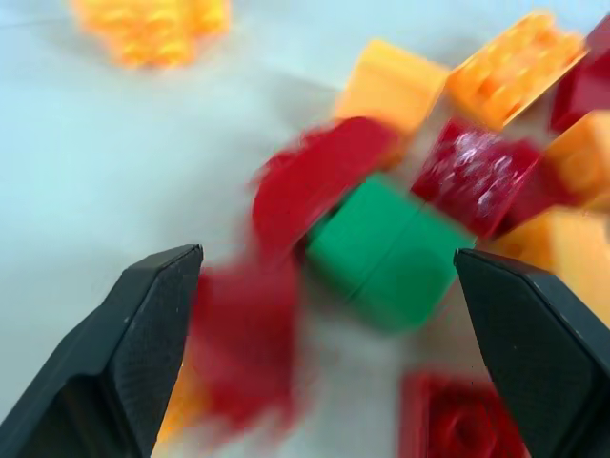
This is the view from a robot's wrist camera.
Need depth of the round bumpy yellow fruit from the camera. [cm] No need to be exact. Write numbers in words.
not in this picture
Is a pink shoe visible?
no
